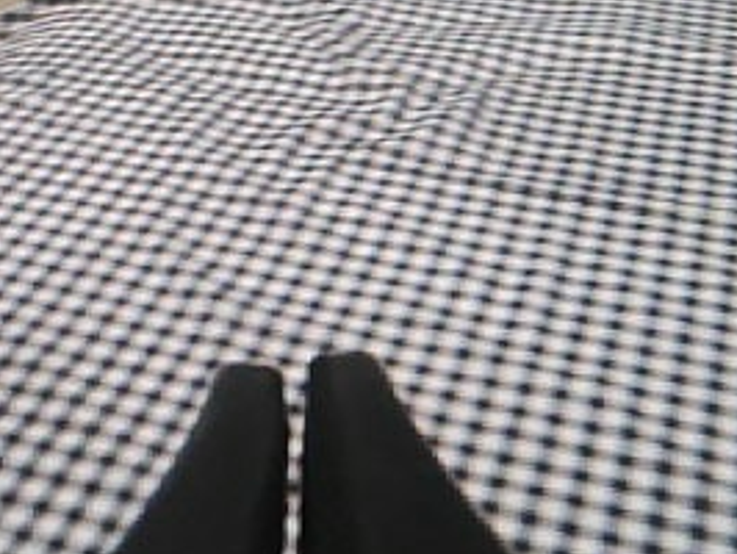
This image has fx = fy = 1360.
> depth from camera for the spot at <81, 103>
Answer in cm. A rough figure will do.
About 114cm
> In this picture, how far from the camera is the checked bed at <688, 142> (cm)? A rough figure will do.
About 108cm
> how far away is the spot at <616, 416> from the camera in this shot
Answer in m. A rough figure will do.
About 0.77m
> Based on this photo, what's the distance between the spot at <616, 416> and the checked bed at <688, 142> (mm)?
About 378mm
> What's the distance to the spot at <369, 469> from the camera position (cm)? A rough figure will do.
About 10cm
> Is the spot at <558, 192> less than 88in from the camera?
Yes
